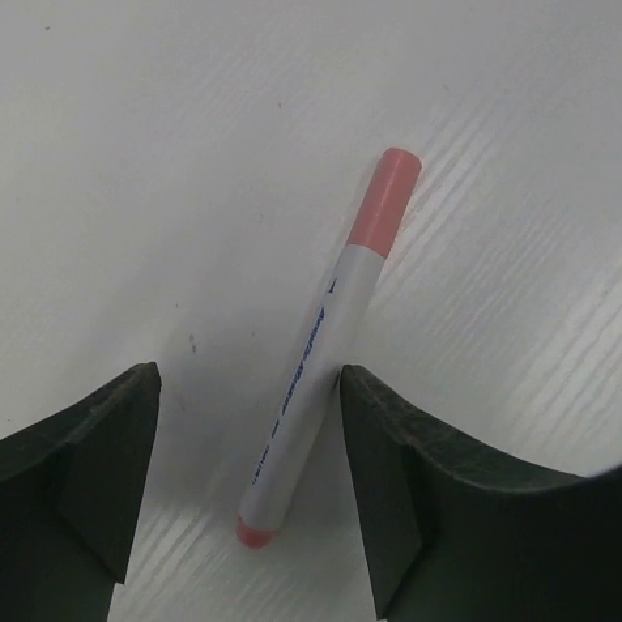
[request] Estimate the physical length of the white plastic pen barrel seen at (x=348, y=294) from the picture. Answer in cm.
[reply] 12.2 centimetres
[request] width of the white plastic pen barrel seen at (x=348, y=294) in cm?
[reply] 1.3 centimetres
